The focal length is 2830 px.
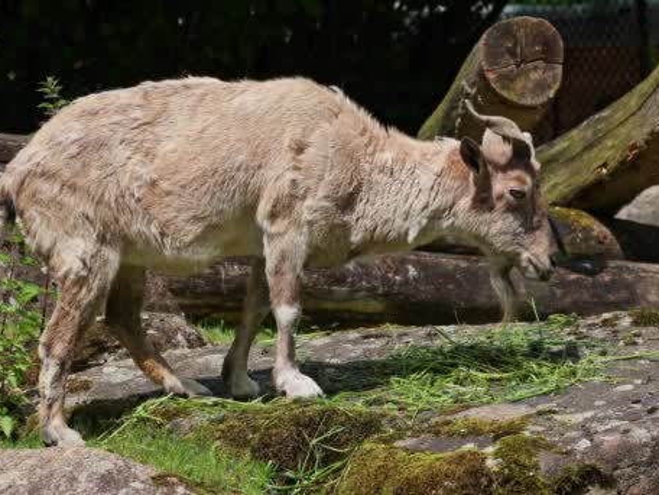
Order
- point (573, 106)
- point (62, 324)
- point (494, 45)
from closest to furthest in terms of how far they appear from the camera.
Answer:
point (62, 324), point (494, 45), point (573, 106)

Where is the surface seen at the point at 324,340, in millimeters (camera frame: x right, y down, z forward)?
(-30, 555, 16828)

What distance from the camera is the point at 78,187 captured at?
1362 cm

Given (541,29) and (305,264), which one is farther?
(541,29)

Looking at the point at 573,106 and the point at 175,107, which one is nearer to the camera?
the point at 175,107

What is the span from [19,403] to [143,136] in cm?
147

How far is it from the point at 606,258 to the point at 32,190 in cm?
809

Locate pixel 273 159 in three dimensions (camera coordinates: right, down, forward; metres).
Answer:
(-0.28, -0.43, 13.99)

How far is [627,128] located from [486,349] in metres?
4.79

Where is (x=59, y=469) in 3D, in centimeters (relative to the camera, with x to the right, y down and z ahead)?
(-105, 86, 1097)

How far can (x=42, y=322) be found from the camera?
586 inches

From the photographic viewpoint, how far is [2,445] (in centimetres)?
1340

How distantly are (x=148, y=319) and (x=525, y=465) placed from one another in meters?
6.89

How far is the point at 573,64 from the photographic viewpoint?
102 feet

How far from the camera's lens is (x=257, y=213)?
14.0 meters

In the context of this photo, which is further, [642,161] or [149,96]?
[642,161]

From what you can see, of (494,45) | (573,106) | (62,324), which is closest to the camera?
(62,324)

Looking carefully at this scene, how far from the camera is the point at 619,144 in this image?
1976 cm

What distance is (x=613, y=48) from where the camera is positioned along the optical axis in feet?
98.2

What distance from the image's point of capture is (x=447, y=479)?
426 inches

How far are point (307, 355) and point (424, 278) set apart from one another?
11.5 feet

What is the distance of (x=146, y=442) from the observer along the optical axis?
12823mm

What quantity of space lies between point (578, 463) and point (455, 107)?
348 inches
